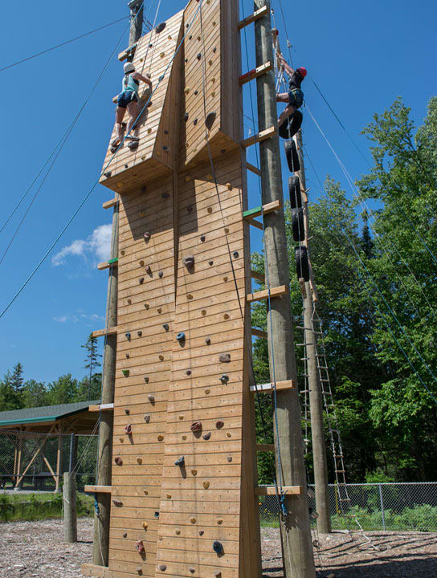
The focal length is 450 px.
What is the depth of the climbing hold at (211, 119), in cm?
651.8
